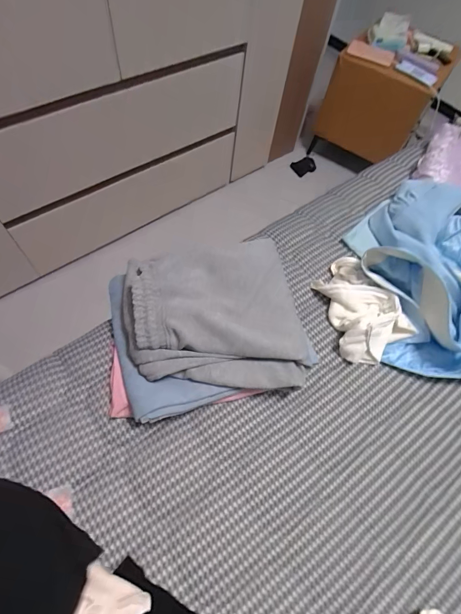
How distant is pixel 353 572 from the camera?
49.1cm

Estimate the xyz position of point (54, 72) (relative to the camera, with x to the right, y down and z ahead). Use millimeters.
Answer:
(-299, -398, 562)

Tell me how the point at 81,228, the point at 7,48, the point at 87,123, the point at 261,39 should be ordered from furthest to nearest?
the point at 81,228, the point at 87,123, the point at 7,48, the point at 261,39

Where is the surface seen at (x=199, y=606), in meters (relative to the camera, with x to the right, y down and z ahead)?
(-0.043, 0.408, 0.456)

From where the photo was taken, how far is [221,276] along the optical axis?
1.954 feet

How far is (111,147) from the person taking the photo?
3.525ft

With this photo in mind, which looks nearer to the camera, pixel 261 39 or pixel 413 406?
pixel 261 39

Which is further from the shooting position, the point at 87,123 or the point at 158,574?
the point at 87,123

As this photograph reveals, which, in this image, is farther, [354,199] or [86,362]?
[354,199]

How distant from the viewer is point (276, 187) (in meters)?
1.552

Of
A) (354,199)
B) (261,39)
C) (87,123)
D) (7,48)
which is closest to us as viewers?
(261,39)

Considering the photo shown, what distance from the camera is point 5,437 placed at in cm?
51.3

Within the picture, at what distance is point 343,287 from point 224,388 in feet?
1.028

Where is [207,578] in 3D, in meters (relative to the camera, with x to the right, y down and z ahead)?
(-0.033, 0.382, 0.470)

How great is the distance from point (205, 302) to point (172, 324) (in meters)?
0.075

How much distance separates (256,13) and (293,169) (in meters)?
1.430

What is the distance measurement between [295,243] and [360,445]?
1.427 feet

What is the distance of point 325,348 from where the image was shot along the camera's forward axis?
0.652m

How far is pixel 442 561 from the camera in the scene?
1.674 feet

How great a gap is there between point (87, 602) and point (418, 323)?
0.676 meters

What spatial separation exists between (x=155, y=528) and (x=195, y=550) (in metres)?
0.066

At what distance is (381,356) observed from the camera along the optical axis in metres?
0.645

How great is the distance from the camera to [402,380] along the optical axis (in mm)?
639
